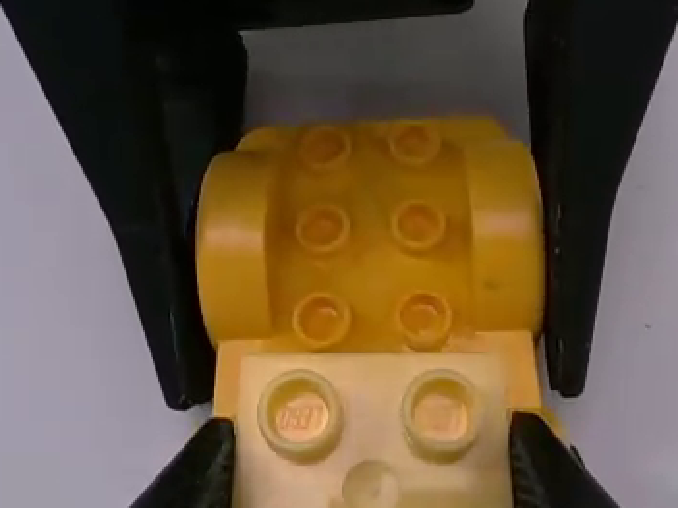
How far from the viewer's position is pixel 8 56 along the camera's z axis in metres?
0.18

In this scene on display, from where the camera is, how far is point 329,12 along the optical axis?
146 millimetres

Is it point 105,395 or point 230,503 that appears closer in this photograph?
point 230,503

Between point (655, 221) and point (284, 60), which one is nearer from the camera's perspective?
point (655, 221)

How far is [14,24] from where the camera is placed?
107 mm

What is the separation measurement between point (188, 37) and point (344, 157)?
36mm

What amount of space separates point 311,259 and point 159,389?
0.05 metres

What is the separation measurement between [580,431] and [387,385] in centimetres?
5.6

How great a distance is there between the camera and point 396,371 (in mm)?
97

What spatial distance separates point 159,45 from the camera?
117 millimetres

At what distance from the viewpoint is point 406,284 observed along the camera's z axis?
4.65 inches

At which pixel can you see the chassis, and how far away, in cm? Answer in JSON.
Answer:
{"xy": [371, 209], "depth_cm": 12.1}

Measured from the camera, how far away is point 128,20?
0.11 metres

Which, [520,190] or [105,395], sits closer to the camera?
[520,190]

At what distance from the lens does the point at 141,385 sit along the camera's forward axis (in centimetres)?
14.7

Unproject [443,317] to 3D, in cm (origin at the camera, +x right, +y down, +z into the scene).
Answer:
(1.6, 1.0, 11.6)

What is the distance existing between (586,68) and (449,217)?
32 millimetres

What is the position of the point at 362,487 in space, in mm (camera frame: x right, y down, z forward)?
(3, 27, 91)
